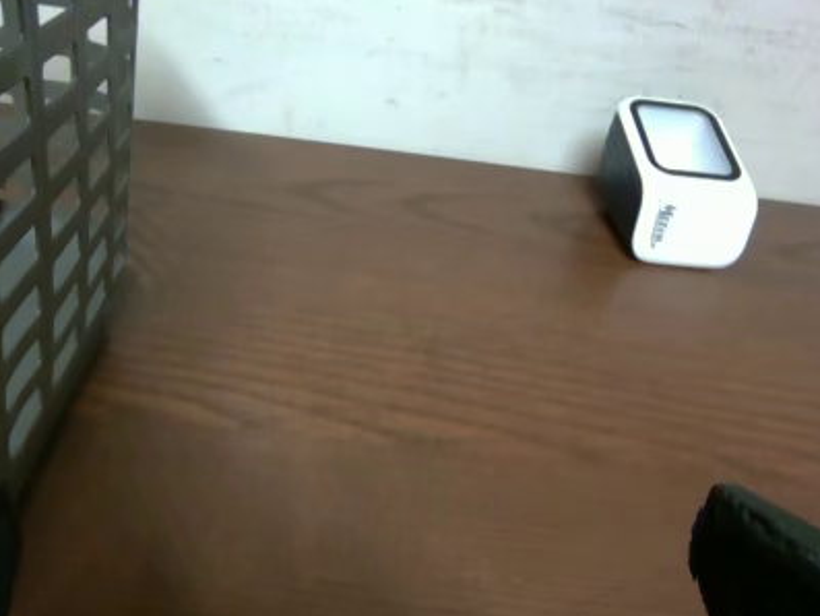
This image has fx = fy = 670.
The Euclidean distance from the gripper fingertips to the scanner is 440 mm.
